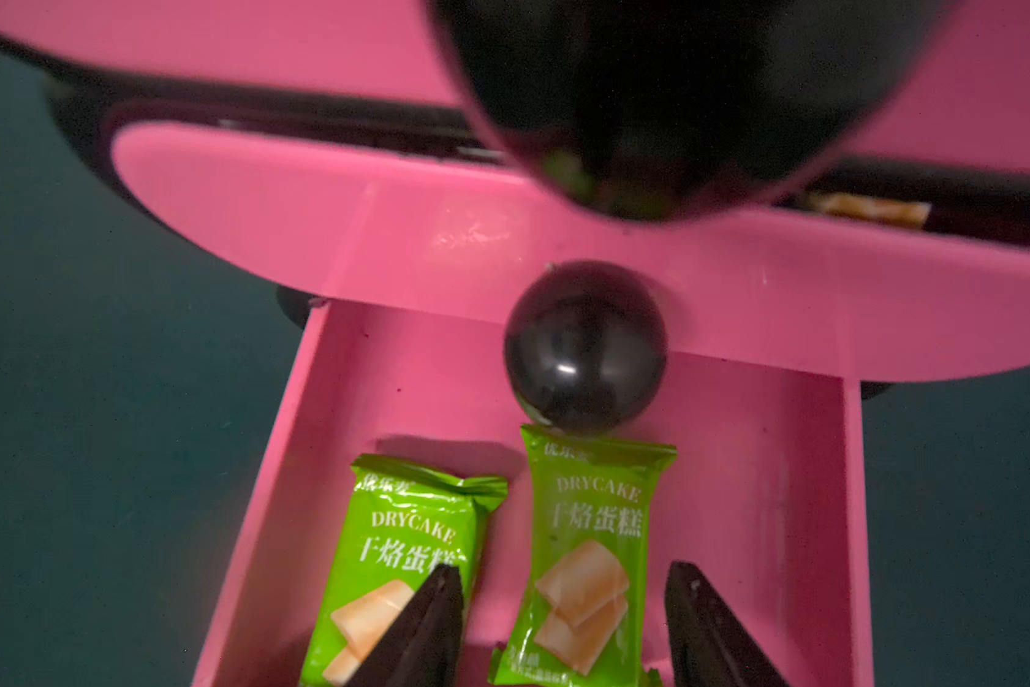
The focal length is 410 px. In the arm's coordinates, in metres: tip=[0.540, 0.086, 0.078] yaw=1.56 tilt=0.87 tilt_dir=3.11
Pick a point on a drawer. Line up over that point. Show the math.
Drawer: pixel (783, 476)
Where the gripper would land: (548, 585)
Gap right in the image ≈ 0.087 m
Gap up in the image ≈ 0.034 m
Image right, in the arm's axes = (cos(yaw), sin(yaw)) = (cos(1.56), sin(1.56)) = (0.011, 1.000)
Image up, in the arm's axes = (-sin(yaw), cos(yaw)) = (-1.000, 0.011)
Move = gap right * image right + gap up * image up = 0.087 * (0.011, 1.000) + 0.034 * (-1.000, 0.011) = (-0.033, 0.087) m
New position = tip + move = (0.540, 0.086) + (-0.033, 0.087) = (0.507, 0.173) m
Length of the move = sqrt((-0.033)^2 + 0.087^2) = 0.093 m
Lined up already (within 0.02 m)? 0.093 >= 0.02, so no
